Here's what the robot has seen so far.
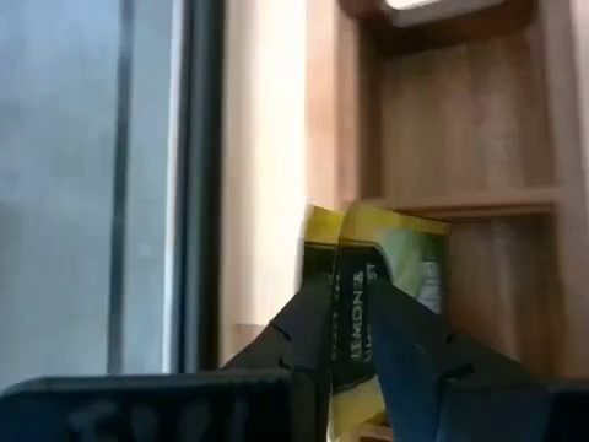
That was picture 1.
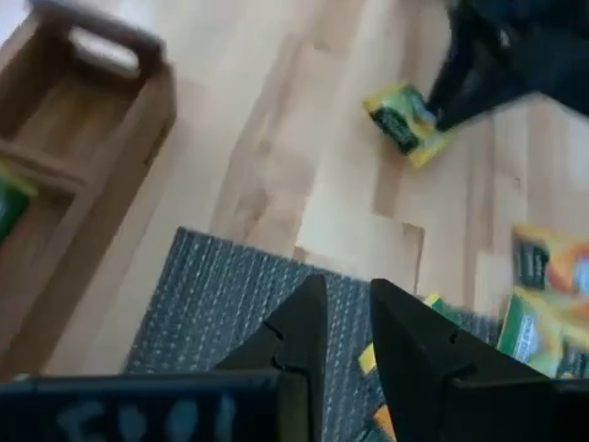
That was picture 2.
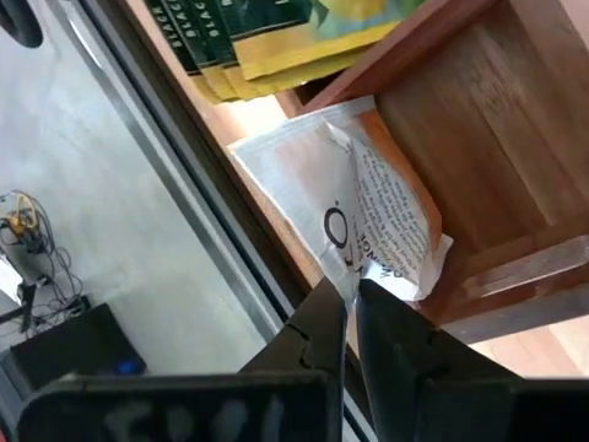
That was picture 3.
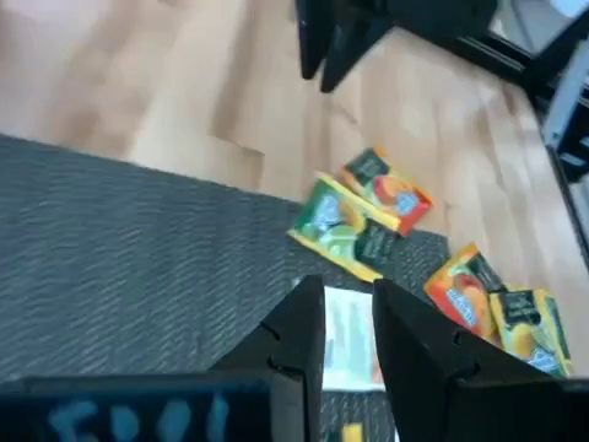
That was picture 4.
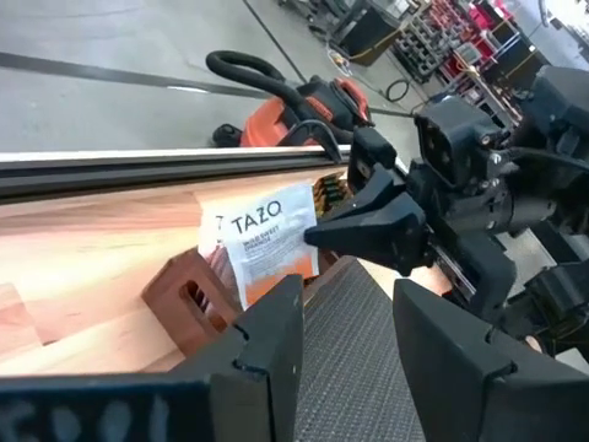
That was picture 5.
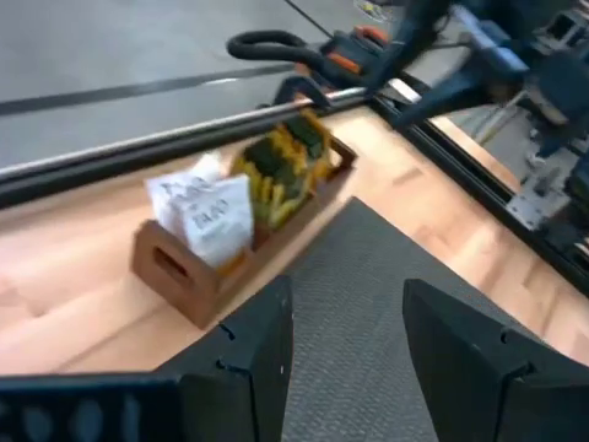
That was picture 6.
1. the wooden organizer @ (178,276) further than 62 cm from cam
No.
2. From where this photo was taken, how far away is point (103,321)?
29.4 cm.
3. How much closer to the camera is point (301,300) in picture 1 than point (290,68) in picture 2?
22.7 cm.
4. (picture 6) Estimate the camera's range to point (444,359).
7.9 cm.
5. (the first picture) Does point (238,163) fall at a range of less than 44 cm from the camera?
Yes.
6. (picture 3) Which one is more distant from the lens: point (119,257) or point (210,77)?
Point (119,257).
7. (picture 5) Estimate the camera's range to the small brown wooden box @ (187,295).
27.1 cm.
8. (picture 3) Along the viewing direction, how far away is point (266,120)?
20.2 cm.
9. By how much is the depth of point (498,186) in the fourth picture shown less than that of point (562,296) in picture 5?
13.0 cm.
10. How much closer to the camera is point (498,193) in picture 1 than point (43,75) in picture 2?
9.2 cm.
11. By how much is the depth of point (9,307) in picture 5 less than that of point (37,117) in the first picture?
163.1 cm.
